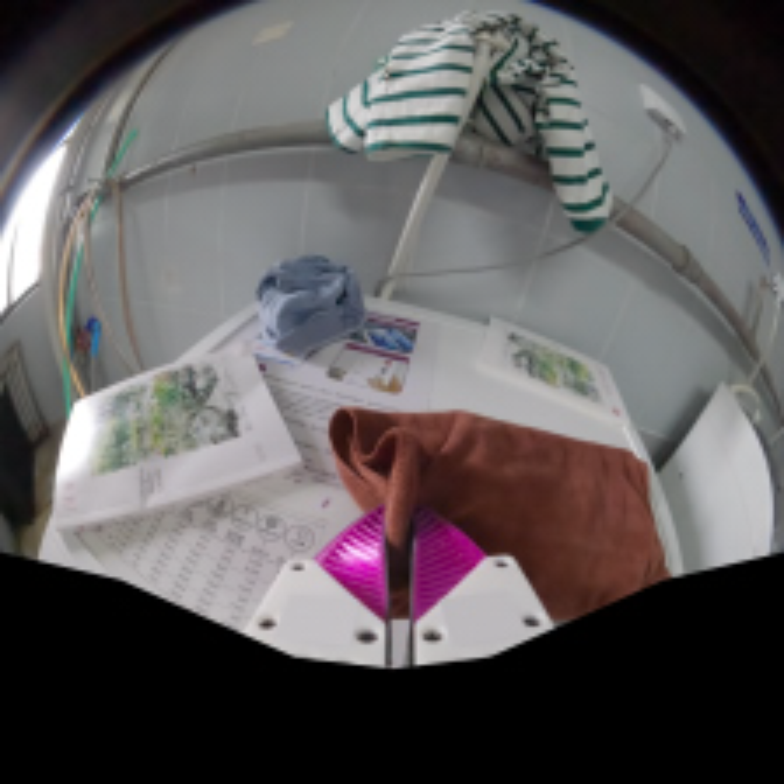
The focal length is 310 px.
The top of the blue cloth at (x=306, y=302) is 6 cm above the tabletop.
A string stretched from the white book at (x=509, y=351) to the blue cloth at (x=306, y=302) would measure 28 cm.
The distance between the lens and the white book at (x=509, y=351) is 41 cm.
